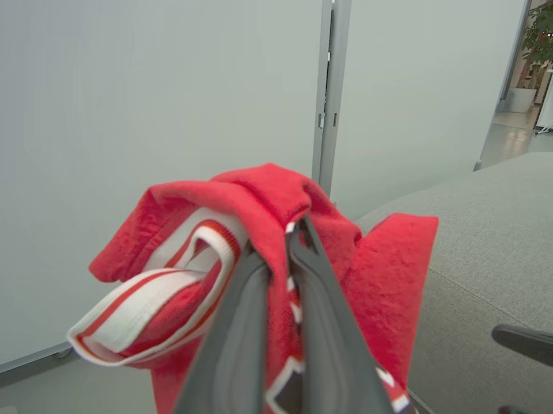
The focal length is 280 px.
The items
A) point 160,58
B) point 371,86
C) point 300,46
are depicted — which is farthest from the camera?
point 371,86

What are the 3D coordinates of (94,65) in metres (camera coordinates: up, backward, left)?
(0.240, -0.469, 0.308)

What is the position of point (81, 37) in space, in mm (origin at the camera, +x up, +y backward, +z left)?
(277, -445, 315)

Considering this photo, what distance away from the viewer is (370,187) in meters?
0.972

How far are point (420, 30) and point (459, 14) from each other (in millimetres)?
194

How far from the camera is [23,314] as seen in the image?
21.46 inches

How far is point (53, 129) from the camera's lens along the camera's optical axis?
18.51 inches

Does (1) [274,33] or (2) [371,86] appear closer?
(1) [274,33]

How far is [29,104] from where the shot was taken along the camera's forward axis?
1.449 ft

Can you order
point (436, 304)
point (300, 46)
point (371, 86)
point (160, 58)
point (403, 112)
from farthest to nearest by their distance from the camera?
point (403, 112)
point (371, 86)
point (300, 46)
point (160, 58)
point (436, 304)

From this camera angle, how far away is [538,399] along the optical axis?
310 mm

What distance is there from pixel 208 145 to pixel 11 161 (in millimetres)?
351

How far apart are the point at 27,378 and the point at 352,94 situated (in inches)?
41.82

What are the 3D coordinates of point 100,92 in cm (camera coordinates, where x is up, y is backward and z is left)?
(20.2, -48.7, 30.8)

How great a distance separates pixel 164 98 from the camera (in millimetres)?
546

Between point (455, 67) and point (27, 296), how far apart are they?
1375mm

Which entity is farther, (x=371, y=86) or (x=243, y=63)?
(x=371, y=86)

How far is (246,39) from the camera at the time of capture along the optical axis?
58.6 cm

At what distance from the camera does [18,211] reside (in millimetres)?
485

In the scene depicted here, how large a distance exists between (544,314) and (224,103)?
64.4cm

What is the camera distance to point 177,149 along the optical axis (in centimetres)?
59.6

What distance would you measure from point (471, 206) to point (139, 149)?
0.693 metres

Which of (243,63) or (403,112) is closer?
(243,63)
